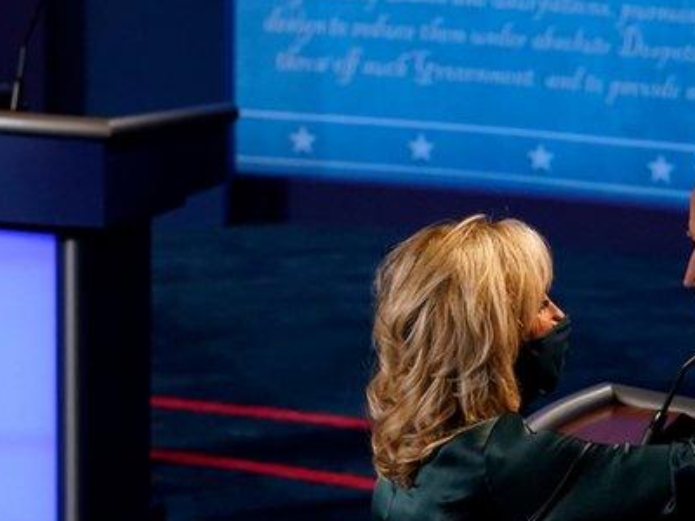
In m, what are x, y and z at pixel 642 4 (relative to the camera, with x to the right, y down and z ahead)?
(1.10, -0.95, 19.45)

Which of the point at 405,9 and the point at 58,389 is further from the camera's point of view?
the point at 405,9

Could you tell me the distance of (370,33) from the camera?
20.5 metres

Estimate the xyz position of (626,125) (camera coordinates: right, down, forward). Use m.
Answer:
(1.06, -0.51, 19.77)

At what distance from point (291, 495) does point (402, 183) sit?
7.00m

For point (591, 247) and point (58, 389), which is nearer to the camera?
point (58, 389)

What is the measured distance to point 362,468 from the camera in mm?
14408

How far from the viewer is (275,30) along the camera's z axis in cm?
2077

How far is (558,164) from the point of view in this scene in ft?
66.1

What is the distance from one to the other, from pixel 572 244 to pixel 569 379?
15.0 ft

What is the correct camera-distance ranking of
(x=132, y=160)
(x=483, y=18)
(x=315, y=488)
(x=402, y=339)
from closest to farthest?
(x=402, y=339) → (x=132, y=160) → (x=315, y=488) → (x=483, y=18)

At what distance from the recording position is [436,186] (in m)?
20.7

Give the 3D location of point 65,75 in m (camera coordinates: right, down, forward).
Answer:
(-1.18, -0.77, 21.72)

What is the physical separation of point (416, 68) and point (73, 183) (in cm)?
927

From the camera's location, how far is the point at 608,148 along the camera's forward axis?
19.9 metres

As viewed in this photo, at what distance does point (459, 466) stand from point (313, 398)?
10.1 metres

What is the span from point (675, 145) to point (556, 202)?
1.32 meters

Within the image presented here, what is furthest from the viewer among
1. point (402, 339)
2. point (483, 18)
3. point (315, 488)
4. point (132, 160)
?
point (483, 18)

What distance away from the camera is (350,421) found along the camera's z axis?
1547cm

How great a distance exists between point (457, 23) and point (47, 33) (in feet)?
6.80

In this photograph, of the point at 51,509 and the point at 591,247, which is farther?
the point at 591,247

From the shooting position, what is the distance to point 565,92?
1994 cm

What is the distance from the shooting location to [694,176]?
766 inches
